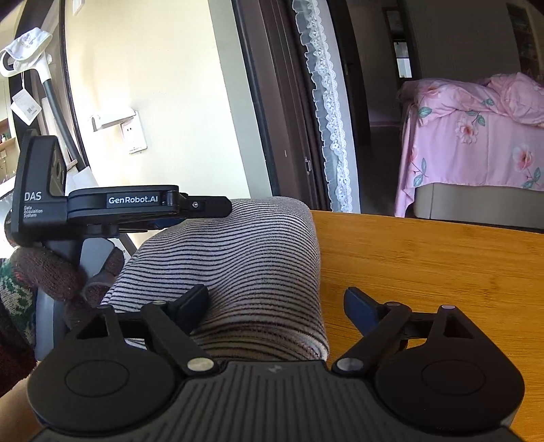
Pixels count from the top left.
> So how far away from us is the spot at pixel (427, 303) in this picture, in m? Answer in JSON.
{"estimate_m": 0.17}
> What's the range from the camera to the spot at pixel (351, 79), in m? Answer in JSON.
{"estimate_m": 2.61}
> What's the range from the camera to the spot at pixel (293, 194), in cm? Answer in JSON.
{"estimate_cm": 59}
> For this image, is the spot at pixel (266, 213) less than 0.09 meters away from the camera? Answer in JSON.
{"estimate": false}
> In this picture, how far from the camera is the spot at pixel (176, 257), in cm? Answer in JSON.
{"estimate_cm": 16}
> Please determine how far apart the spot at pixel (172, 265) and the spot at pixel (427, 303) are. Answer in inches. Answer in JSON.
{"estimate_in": 7}
